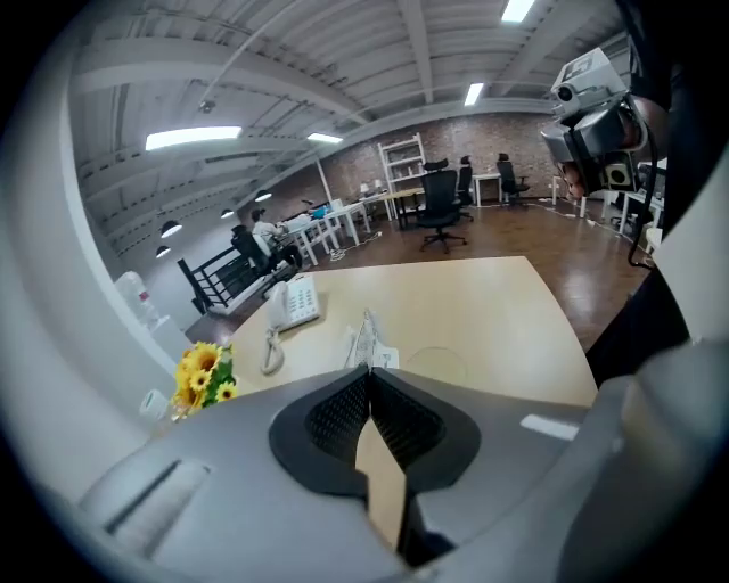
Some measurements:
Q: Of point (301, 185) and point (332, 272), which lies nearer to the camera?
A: point (332, 272)
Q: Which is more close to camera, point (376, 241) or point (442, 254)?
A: point (442, 254)
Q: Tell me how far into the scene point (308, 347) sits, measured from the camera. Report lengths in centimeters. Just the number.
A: 42
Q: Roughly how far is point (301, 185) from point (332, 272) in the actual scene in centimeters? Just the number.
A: 533
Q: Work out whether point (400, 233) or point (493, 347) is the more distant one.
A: point (400, 233)
